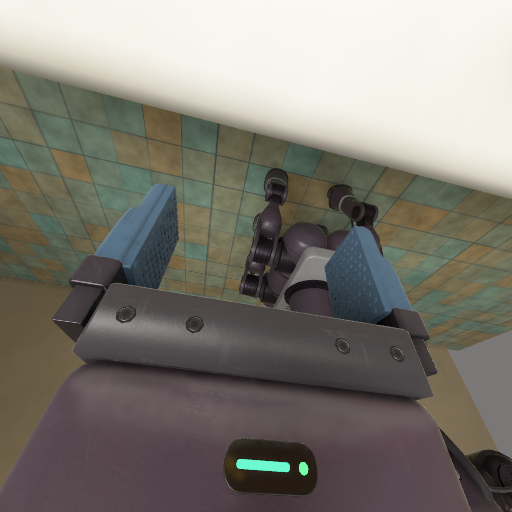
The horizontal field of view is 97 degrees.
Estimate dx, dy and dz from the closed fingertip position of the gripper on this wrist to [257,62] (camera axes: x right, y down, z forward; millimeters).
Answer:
(-2, -125, 31)

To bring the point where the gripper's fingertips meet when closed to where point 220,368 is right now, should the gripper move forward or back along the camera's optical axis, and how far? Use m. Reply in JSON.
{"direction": "back", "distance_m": 0.075}

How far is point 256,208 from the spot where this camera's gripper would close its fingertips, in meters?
1.180

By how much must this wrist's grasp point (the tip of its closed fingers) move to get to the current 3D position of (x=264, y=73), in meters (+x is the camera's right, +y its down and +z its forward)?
(0.003, -0.121, 0.035)

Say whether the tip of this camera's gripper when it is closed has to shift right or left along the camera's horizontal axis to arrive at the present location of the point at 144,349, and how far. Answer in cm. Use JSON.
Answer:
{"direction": "left", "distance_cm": 3.0}

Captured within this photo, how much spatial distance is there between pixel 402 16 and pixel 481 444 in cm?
306.3

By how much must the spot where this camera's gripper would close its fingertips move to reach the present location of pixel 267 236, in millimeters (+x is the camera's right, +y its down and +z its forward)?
(40, -60, 718)

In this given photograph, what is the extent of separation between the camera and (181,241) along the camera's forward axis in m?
1.515

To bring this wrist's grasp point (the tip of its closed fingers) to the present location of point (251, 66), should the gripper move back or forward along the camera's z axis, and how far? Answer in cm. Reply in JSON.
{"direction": "forward", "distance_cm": 3.3}

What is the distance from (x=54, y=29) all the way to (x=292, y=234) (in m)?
0.647

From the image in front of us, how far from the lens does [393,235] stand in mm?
1371

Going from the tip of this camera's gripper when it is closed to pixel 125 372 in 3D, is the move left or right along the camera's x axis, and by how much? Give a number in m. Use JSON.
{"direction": "left", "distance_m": 0.032}

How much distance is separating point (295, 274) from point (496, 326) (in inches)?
102.22

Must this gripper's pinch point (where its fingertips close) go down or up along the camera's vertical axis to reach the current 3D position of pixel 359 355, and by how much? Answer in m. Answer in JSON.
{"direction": "down", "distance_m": 0.043}

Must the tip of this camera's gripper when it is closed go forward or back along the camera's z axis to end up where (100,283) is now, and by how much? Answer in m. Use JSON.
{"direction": "back", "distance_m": 0.062}

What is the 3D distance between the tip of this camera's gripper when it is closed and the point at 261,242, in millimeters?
645

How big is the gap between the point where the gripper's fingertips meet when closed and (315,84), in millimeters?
129

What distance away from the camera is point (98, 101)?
932mm

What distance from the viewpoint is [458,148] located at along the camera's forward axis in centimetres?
19.8

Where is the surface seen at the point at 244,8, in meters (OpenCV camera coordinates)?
(-0.007, -0.157, 0.143)
